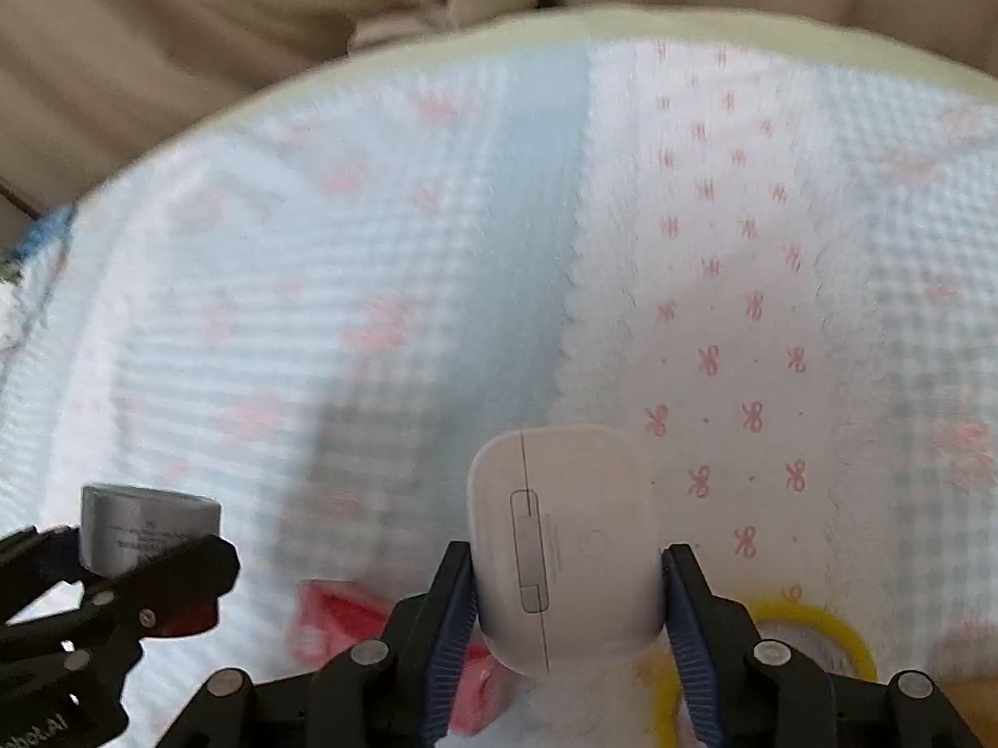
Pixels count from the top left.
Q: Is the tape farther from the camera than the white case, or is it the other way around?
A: the tape
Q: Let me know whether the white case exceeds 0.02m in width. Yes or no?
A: yes
